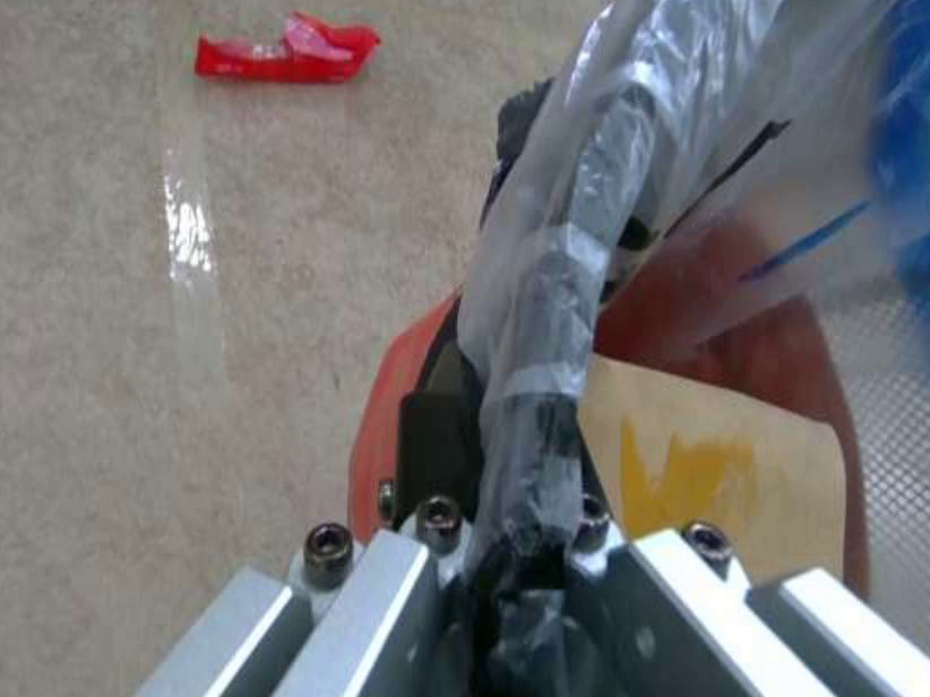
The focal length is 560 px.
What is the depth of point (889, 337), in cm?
17.6
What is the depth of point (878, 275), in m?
0.17
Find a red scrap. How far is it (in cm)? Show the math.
Location: (285, 50)
Edge pixels: (197, 48), (375, 48)
Span in pixels = 375 - 197 = 178 px
Real span ≈ 21.8 cm
Depth = focal length · real span / span in pixels = 560 · 21.8 / 178 = 68.6 cm
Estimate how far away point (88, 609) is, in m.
0.39
